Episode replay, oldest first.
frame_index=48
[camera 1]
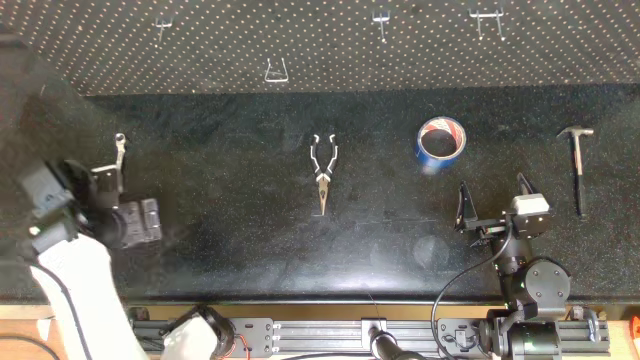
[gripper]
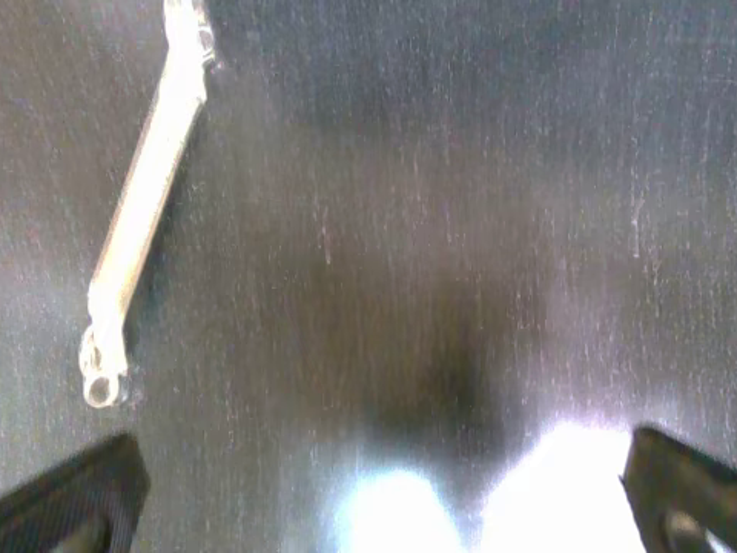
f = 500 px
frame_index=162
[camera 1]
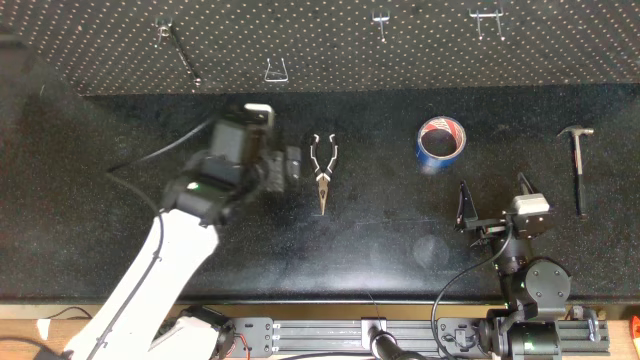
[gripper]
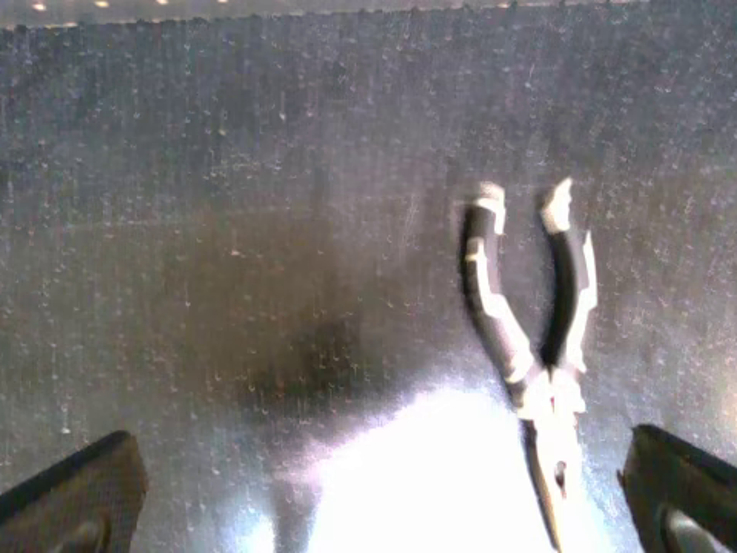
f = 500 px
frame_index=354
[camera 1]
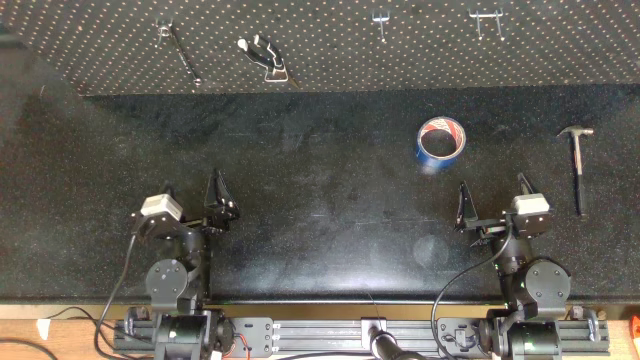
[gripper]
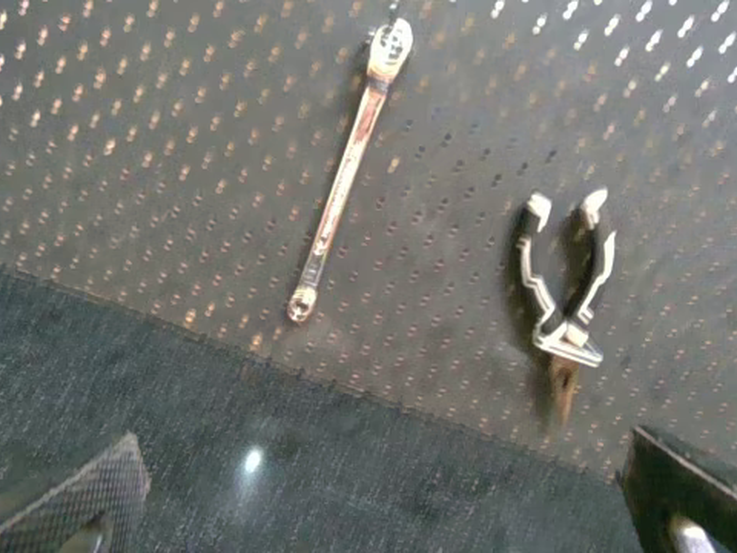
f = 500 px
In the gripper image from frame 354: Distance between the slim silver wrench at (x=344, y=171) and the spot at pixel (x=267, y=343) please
Around 5.6 inches, point to point.

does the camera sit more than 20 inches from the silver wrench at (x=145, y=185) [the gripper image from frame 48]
No.

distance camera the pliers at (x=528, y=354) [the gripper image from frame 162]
About 9.0 inches from the camera.

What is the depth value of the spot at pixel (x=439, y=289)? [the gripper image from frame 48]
I'd say 8.5 inches.

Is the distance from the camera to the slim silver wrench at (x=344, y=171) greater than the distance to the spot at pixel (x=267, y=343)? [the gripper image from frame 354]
No.

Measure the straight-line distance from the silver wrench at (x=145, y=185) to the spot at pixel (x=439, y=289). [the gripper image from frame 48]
I'd say 6.0 inches.

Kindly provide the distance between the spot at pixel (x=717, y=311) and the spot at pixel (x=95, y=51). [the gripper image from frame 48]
That's roughly 12.9 inches.

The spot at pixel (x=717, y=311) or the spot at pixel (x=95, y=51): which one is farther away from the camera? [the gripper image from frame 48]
The spot at pixel (x=95, y=51) is further away.

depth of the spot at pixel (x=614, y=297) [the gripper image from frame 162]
Around 9.3 inches.

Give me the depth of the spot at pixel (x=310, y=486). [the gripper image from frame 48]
The spot at pixel (x=310, y=486) sits about 8.3 inches away.

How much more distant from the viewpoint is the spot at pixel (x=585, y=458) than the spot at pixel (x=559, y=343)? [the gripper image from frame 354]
About 2.0 inches further away.

